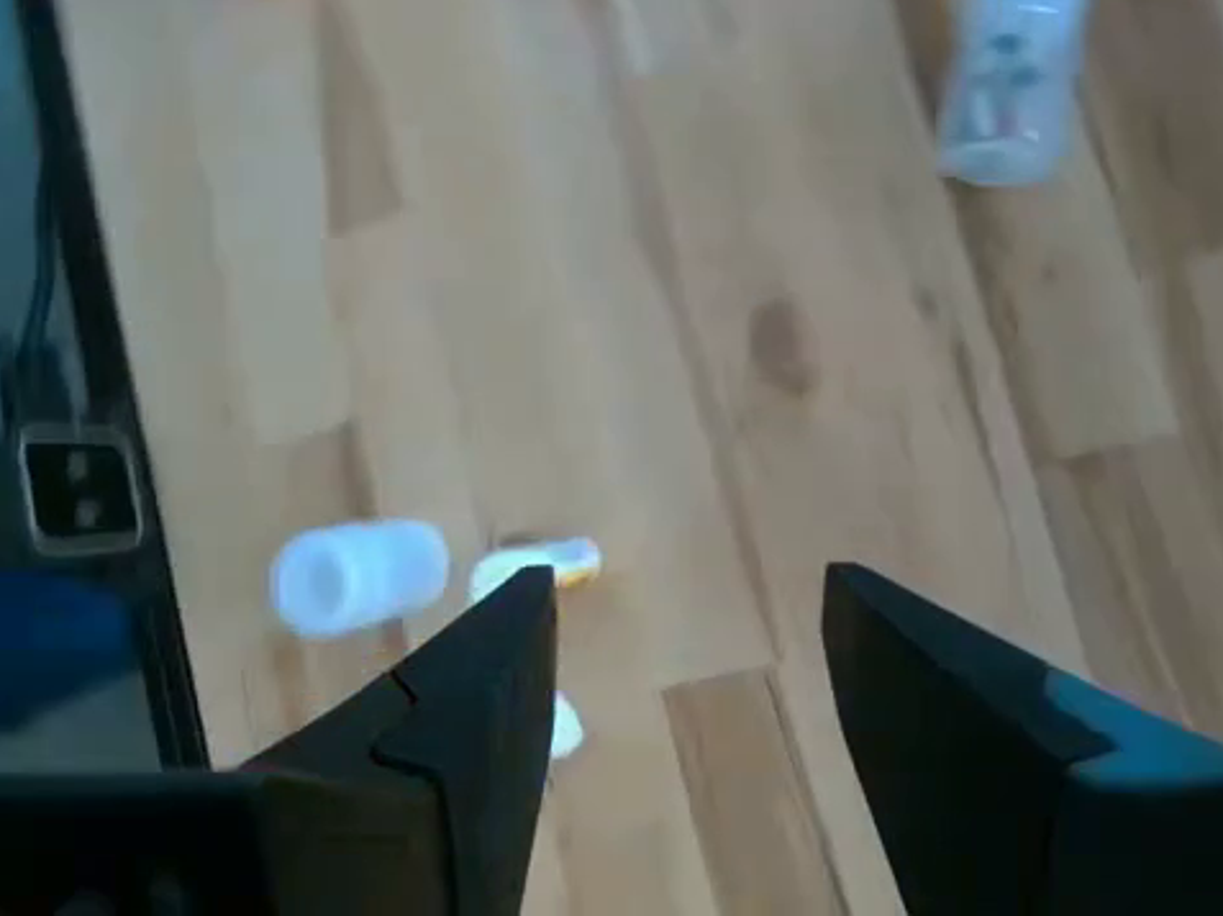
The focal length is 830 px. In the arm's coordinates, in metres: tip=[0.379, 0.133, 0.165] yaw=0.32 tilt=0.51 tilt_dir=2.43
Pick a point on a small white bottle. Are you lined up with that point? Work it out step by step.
Small white bottle: pixel (1008, 93)
Going straight down, the gripper lands at: (796, 547)
Offset right in the picture ≈ 0.066 m
Offset up in the picture ≈ 0.134 m
Picture right, in the arm's axes = (cos(yaw), sin(yaw)) = (cos(0.32), sin(0.32)) = (0.949, 0.315)
Picture up, in the arm's axes = (-sin(yaw), cos(yaw)) = (-0.315, 0.949)
Move = offset right × picture right + offset up × picture up = 0.066 × (0.949, 0.315) + 0.134 × (-0.315, 0.949) = (0.020, 0.148) m
Goal = tip + move = (0.379, 0.133) + (0.020, 0.148) = (0.399, 0.281) m
Length of the move = √(0.020² + 0.148²) = 0.149 m
Lined up (within 0.02 m)? 0.149 ≥ 0.02, so no
